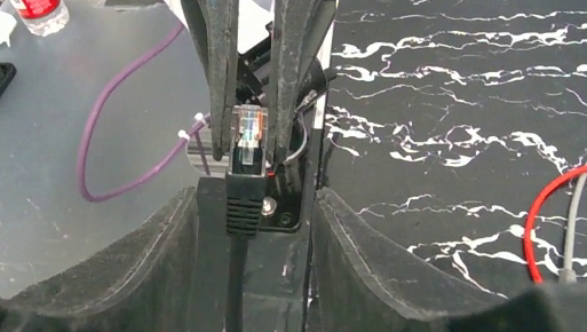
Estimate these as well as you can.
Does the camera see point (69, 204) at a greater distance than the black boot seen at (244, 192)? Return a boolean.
true
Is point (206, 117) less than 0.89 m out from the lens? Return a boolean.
true
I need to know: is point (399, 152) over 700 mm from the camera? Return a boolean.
false
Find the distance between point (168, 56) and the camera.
about 64.3 cm
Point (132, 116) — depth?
about 59.0 cm
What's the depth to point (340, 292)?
about 9.7 cm
